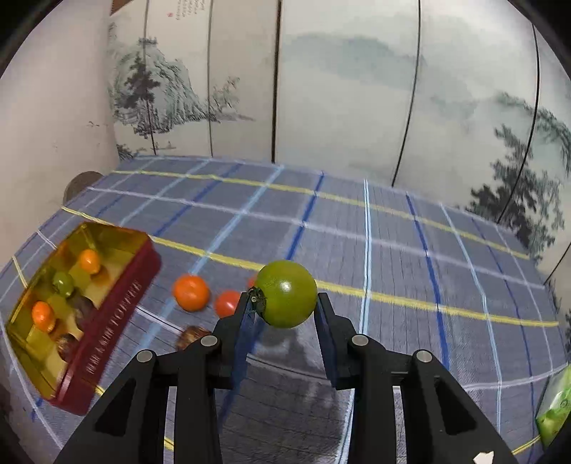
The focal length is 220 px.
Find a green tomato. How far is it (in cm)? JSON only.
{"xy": [287, 293], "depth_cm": 10.4}
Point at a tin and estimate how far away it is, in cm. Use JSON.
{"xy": [107, 314], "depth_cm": 15.8}
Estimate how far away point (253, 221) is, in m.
0.34
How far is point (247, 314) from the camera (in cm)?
9.4
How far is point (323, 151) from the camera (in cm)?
79.2
